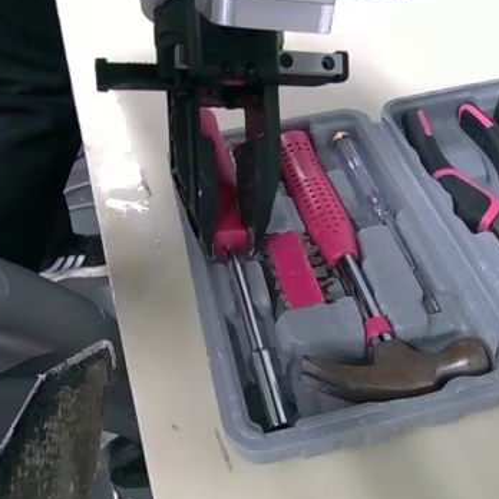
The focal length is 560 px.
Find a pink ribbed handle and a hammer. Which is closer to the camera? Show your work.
Pink ribbed handle: pixel (324, 215), depth ≈ 27.6 cm
Hammer: pixel (400, 370), depth ≈ 22.3 cm
Compare the depths: 22.3 < 27.6
Closer: hammer
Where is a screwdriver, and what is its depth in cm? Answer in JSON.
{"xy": [359, 177], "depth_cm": 29.9}
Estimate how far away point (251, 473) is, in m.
0.21
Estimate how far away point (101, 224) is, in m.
0.31
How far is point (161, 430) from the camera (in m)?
0.23
